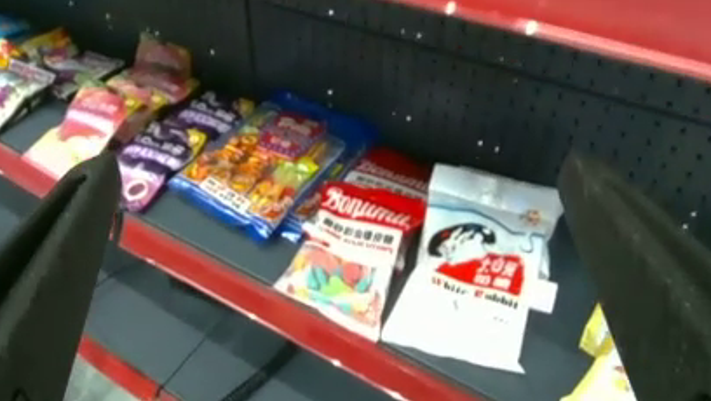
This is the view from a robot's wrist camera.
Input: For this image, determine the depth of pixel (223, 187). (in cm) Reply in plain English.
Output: The camera sees pixel (223, 187) at a depth of 69.9 cm.
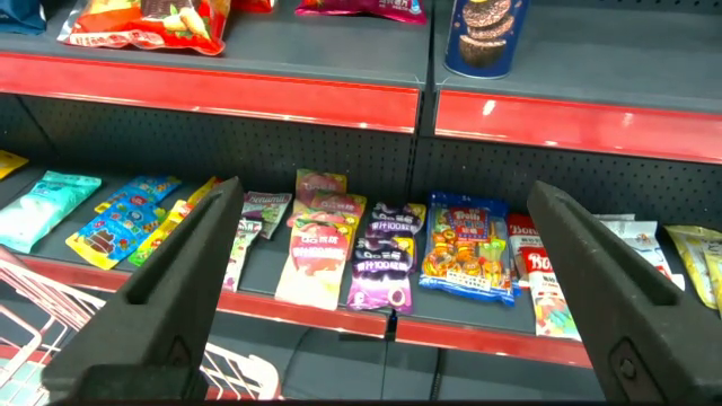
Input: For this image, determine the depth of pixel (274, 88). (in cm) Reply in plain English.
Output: The camera sees pixel (274, 88) at a depth of 33.5 cm.
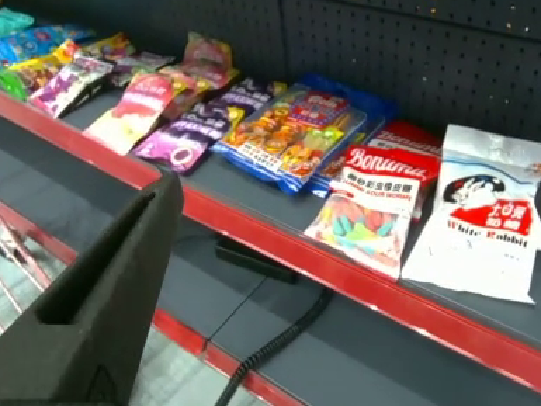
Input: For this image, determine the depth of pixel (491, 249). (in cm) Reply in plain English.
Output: The camera sees pixel (491, 249) at a depth of 48.0 cm.
